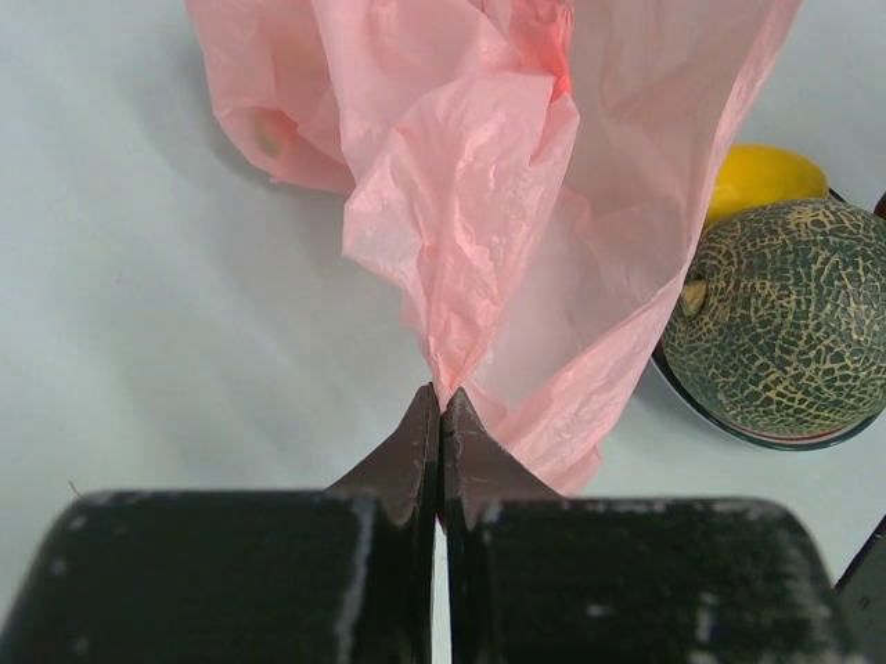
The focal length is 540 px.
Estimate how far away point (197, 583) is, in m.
0.031
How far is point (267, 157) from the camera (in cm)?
30.4
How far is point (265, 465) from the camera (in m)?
0.281
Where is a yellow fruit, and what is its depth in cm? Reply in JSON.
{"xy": [757, 176], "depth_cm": 31.1}
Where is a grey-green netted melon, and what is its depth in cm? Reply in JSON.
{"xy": [773, 339], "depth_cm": 23.5}
